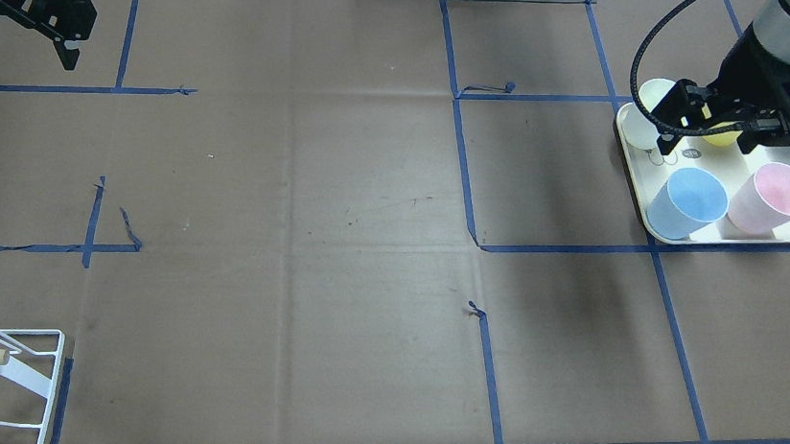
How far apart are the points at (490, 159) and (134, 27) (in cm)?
57.0
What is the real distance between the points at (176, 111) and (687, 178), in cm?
69.2
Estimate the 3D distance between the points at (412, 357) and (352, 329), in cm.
7.9
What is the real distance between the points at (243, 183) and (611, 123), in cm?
53.6
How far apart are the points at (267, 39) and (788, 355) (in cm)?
80.6
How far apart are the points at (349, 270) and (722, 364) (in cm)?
46.3
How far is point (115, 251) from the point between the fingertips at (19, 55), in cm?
33.5
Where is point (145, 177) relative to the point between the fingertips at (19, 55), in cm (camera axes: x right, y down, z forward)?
1.5, 12.0, 31.8
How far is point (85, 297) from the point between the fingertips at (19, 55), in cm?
34.9
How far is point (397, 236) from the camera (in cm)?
86.8
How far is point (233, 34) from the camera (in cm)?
102.5
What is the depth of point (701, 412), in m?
0.775
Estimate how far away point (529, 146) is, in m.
0.946
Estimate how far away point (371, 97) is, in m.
0.979
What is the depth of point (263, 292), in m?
0.827
